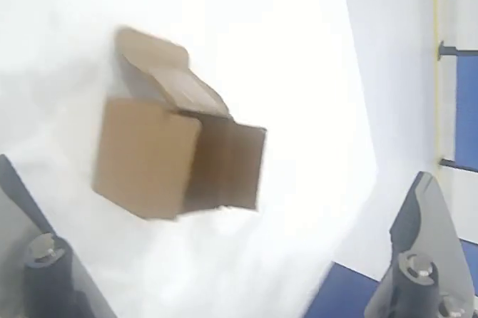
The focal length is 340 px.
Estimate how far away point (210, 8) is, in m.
0.347
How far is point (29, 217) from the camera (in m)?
0.089
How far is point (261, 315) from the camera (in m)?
0.551
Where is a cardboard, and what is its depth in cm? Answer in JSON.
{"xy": [175, 152], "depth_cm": 24.5}
